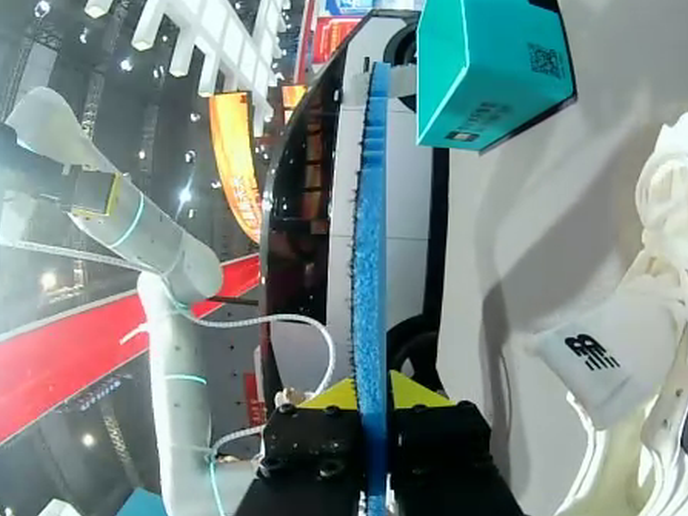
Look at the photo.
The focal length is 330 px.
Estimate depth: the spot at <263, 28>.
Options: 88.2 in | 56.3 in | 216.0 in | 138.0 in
216.0 in
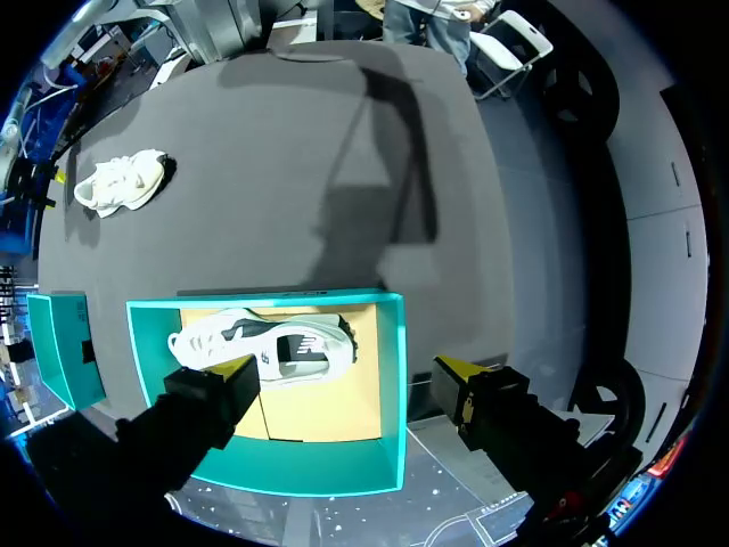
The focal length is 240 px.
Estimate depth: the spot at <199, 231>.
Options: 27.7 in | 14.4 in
14.4 in
